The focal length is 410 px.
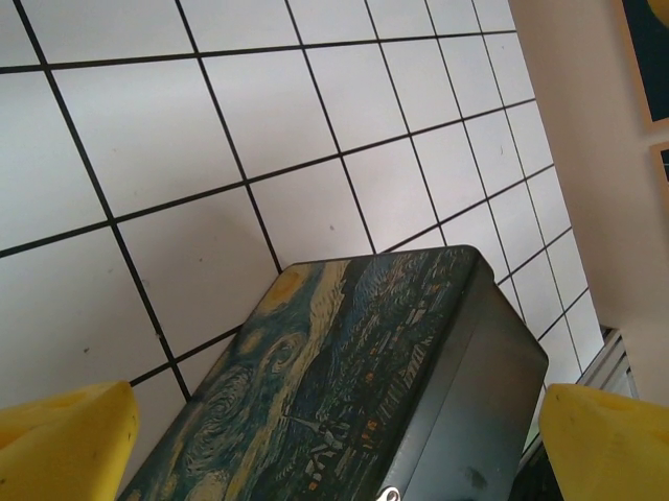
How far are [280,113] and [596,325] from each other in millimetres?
593

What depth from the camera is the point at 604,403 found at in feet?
0.258

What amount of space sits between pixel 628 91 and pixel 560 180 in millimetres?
150

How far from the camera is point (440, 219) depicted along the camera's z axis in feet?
1.474

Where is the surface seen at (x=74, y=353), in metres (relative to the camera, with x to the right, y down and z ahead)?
(-0.153, 0.060, 0.243)

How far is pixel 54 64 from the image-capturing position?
0.251m

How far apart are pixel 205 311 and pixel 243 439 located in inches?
4.33

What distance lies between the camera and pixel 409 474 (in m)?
0.148

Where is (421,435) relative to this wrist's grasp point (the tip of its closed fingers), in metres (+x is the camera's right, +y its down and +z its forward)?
(0.032, 0.034, 0.060)

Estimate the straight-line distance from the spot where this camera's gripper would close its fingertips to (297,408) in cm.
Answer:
11.0

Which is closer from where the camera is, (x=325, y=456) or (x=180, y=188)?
(x=325, y=456)

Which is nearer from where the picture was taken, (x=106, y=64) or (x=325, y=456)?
(x=325, y=456)

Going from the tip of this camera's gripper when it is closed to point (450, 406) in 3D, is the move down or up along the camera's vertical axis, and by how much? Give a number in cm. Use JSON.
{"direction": "down", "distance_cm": 2.8}

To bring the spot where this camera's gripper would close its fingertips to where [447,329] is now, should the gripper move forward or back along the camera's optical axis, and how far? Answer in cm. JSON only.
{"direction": "forward", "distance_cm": 7.7}

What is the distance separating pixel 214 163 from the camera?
30.5cm

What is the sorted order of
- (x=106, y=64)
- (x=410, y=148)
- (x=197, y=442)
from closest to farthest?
1. (x=197, y=442)
2. (x=106, y=64)
3. (x=410, y=148)

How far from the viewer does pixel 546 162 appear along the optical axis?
601 mm

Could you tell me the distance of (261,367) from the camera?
0.242m

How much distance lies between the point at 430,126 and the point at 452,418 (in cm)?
35.9

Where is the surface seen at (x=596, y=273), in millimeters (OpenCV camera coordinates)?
(439, 35, 682)

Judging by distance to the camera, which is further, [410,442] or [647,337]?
[647,337]

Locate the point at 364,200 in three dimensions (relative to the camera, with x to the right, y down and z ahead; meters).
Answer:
(0.030, -0.049, 0.388)

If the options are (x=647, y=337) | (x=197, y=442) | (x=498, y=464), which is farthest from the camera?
(x=647, y=337)

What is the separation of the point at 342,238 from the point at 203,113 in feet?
0.499

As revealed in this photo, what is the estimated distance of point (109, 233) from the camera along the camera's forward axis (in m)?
0.260

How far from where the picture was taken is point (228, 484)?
7.40 inches

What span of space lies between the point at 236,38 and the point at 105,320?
0.234m
